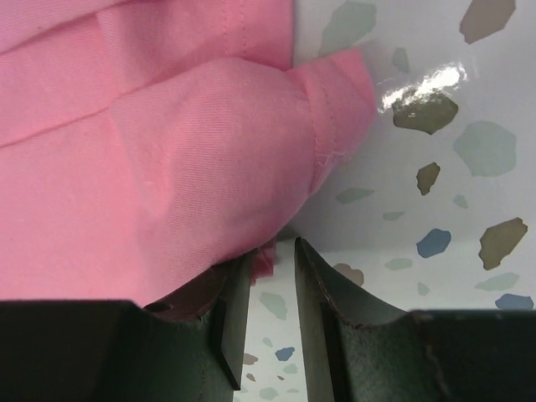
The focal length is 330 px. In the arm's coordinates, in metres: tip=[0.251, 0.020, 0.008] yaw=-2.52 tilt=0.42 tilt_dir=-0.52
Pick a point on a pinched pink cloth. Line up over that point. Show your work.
Pinched pink cloth: at (164, 140)
Going straight down, the gripper lands at: (271, 245)
Error right in the picture ≈ -0.037 m
Error up in the picture ≈ 0.051 m
Picture right, in the arm's axes = (cos(yaw), sin(yaw)) = (cos(-2.52), sin(-2.52)) = (-0.813, -0.582)
Picture up, in the arm's axes = (-sin(yaw), cos(yaw)) = (0.582, -0.813)
Move = error right × picture right + error up × picture up = -0.037 × (-0.813, -0.582) + 0.051 × (0.582, -0.813) = (0.060, -0.020) m
Target = tip + move = (0.251, 0.020) + (0.060, -0.020) = (0.311, 0.000) m
Length of the move = √(0.060² + (-0.020)²) = 0.063 m
Lined up to begin with (within 0.02 m)? 0.063 ≥ 0.02, so no
